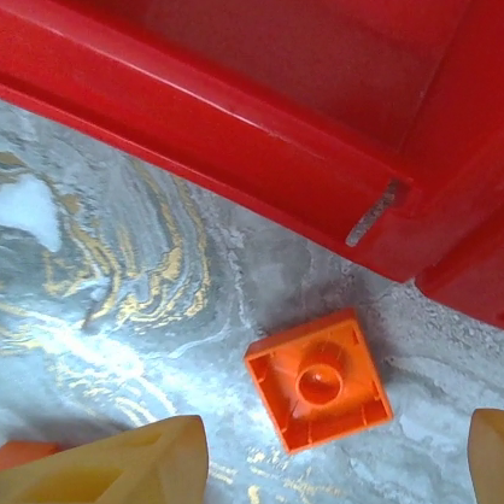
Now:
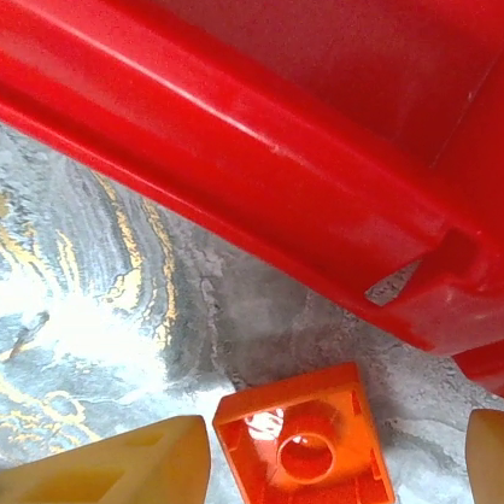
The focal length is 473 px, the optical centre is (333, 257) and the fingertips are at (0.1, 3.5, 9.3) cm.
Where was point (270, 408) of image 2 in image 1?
[288, 345]
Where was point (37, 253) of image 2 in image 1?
[102, 240]
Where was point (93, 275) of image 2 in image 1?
[144, 254]
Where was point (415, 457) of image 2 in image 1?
[411, 390]
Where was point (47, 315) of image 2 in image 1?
[111, 288]
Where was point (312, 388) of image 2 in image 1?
[320, 327]
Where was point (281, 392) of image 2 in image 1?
[296, 333]
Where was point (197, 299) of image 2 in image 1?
[225, 268]
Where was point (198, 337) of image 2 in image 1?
[228, 298]
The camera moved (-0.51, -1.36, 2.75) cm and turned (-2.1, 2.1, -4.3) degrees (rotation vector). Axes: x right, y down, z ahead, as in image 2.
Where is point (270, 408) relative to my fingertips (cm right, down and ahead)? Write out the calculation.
Match in image 1: (288, 345)
Lens distortion: small
Without the rotation = (288, 345) rotated by (2.1, -2.1, 4.3) degrees = (265, 323)
Shift in y = 323 − 408 = -85 px
Pixels from centre = 323 − 257 = 66 px
Depth = (focal length × move down − pixels from centre × move ahead) ÷ shift = (473 × (-1.36) − 66 × 2.75) ÷ (-85) = (-643.28 − 181.5) ÷ (-85) = -824.78 ÷ (-85) = 9.7 cm
Right of the camera = (x − centre x) × depth ÷ focal length = (270 − 333) × 9.7 ÷ 473 = -1.3 cm
Down from the camera = (y − centre y) × depth ÷ focal length = (408 − 257) × 9.7 ÷ 473 = 3.1 cm
Offset = (right, down, depth) − fingertips = (-1.3, 3.1, 9.7) − (0.1, 3.5, 9.3) = (-1.4, -0.4, 0.4) cm
Between the fingers? maybe
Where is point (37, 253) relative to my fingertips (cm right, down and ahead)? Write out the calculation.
Match in image 1: (102, 240)
Lens distortion: small
Without the rotation = (102, 240) rotated by (2.1, -2.1, 4.3) degrees = (82, 204)
Shift in y = 204 − 253 = -49 px
Pixels from centre = 204 − 257 = -53 px
Depth = (focal length × move down − pixels from centre × move ahead) ÷ shift = (473 × (-1.36) − (-53) × 2.75) ÷ (-49) = (-643.28 − (-145.75)) ÷ (-49) = -497.53 ÷ (-49) = 10.2 cm
Right of the camera = (x − centre x) × depth ÷ focal length = (37 − 333) × 10.2 ÷ 473 = -6.4 cm
Down from the camera = (y − centre y) × depth ÷ focal length = (253 − 257) × 10.2 ÷ 473 = -0.1 cm
Offset = (right, down, depth) − fingertips = (-6.4, -0.1, 10.2) − (0.1, 3.5, 9.3) = (-6.5, -3.6, 0.9) cm
Between the fingers? no
